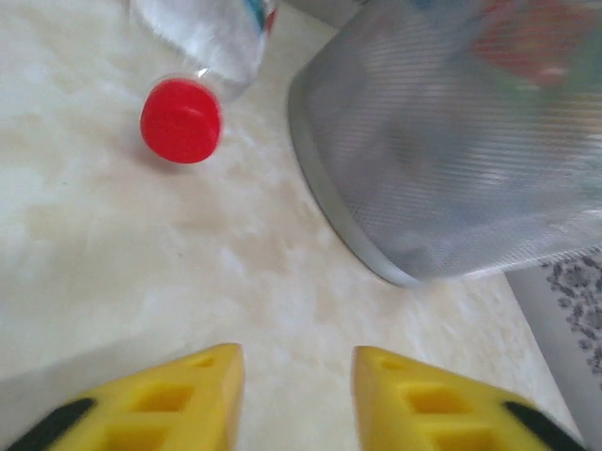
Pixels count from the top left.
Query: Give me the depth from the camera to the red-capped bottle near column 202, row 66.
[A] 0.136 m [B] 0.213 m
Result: [B] 0.213 m
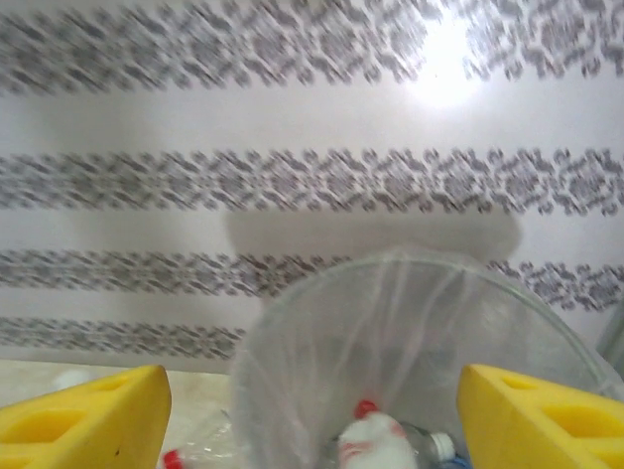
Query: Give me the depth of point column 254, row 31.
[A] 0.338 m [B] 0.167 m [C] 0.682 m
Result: [A] 0.338 m
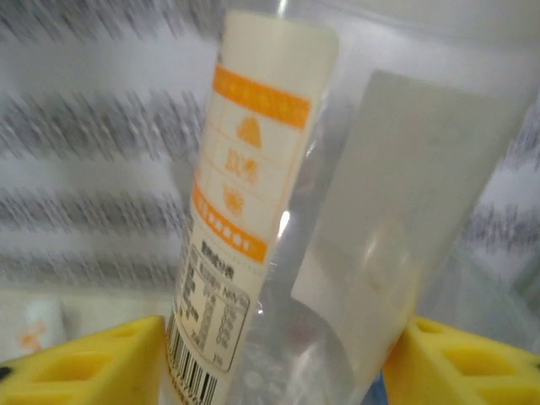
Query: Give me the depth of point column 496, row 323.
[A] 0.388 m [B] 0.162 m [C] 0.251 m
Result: [C] 0.251 m
